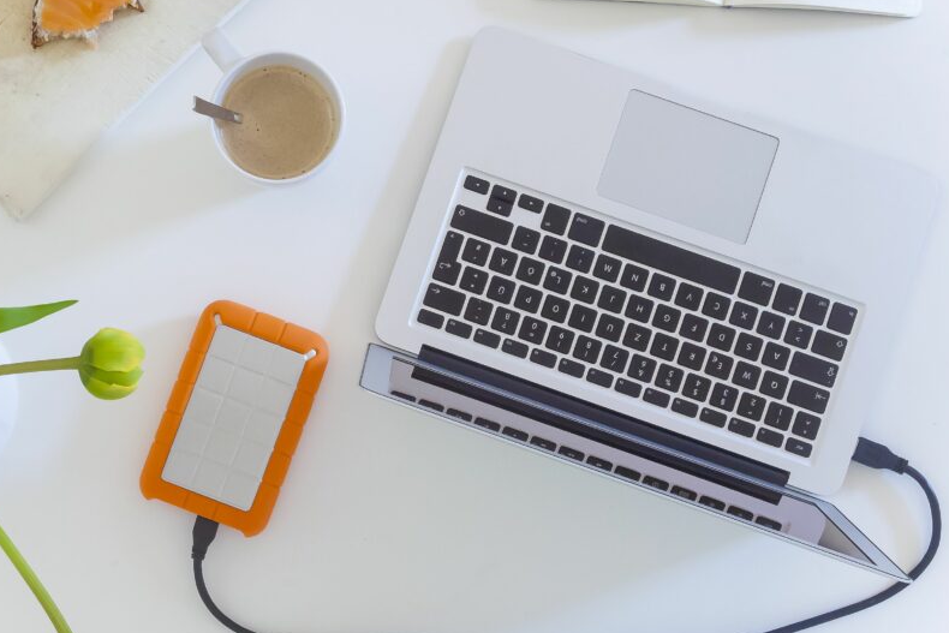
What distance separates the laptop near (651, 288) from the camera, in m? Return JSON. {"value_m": 0.788}
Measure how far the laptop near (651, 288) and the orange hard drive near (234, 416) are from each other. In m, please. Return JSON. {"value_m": 0.283}
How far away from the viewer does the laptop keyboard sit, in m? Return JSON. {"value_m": 0.786}
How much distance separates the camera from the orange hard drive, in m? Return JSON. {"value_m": 0.801}
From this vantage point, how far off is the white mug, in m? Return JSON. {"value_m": 0.783}
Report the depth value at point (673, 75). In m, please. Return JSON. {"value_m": 0.820}
